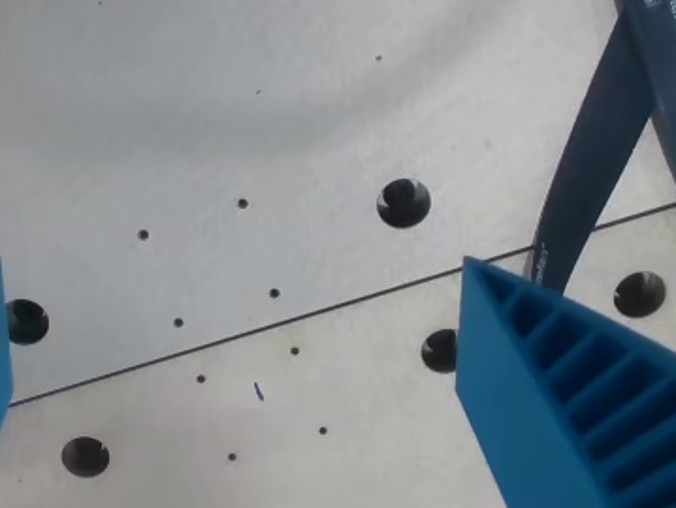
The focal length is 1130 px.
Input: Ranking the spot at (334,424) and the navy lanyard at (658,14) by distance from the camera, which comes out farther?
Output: The spot at (334,424).
